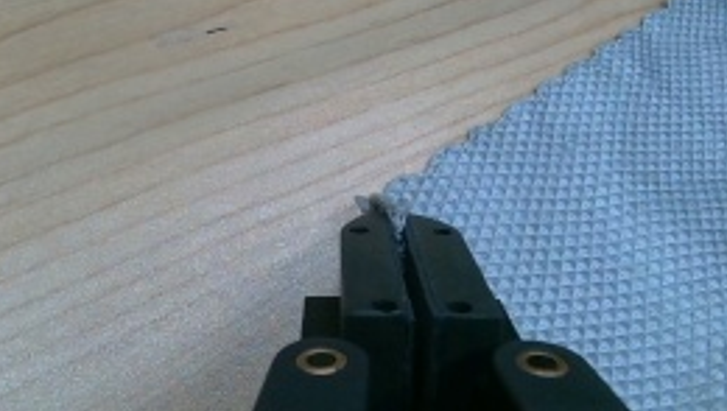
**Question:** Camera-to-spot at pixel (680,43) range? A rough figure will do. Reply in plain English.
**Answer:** From the look of it, the spot at pixel (680,43) is 18 centimeters from the camera.

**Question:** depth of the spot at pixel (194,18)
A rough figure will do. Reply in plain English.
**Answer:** From the lens, the spot at pixel (194,18) is about 15 centimeters away.

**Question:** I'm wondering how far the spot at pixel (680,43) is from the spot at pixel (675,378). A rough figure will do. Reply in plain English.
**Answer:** The Euclidean distance from the spot at pixel (675,378) to the spot at pixel (680,43) measures 12 centimeters.

